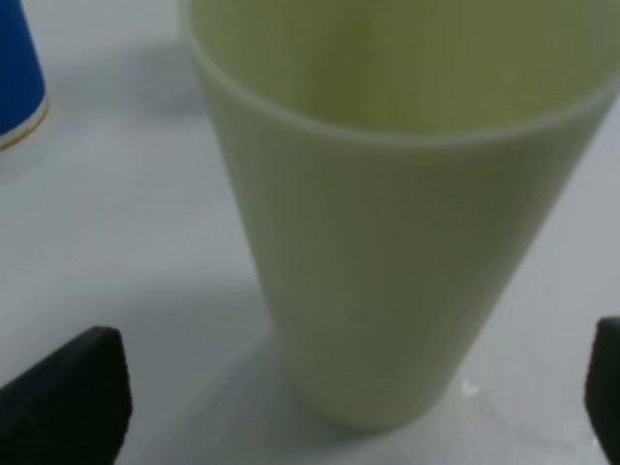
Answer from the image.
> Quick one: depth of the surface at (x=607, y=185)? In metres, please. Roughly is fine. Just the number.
0.28
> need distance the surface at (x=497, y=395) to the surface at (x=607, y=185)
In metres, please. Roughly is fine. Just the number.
0.13
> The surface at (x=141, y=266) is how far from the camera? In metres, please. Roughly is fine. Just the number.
0.24
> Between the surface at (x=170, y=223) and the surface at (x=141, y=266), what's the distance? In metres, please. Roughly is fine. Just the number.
0.03
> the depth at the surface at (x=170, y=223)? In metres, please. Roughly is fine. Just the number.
0.26
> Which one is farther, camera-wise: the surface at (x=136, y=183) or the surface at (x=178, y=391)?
surface at (x=136, y=183)
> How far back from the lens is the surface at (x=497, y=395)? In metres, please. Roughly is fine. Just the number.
0.20
